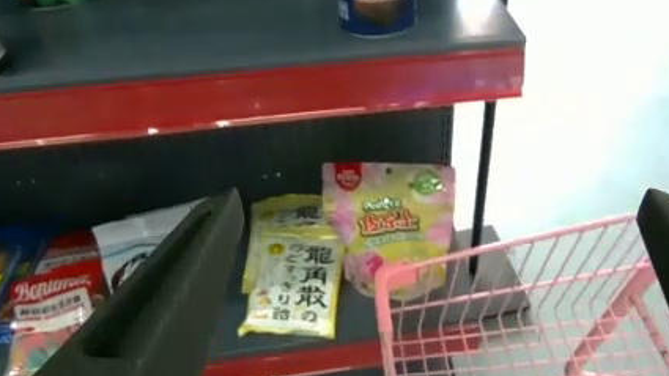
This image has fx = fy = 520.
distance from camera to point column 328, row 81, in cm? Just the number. 43
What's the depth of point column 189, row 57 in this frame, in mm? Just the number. 445
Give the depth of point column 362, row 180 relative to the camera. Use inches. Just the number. 27
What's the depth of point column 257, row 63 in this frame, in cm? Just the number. 43
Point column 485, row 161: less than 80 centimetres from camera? No.
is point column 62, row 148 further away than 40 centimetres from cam Yes.
